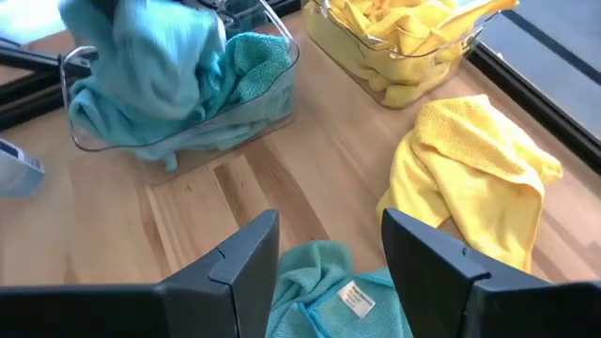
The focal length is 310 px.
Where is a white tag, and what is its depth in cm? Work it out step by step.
Location: (351, 295)
Endpoints: (343, 286), (368, 311)
Span in the image = sqrt((368 - 343)^2 + (311 - 286)^2) = 35 px
True span: about 3.3 cm
Depth = focal length * true span / span in the image = 310 * 3.3 / 35 = 29.2 cm
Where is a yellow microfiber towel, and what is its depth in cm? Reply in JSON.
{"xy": [472, 169], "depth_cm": 35.4}
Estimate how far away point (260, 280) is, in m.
0.077
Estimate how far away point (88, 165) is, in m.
0.414
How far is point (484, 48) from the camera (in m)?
0.445
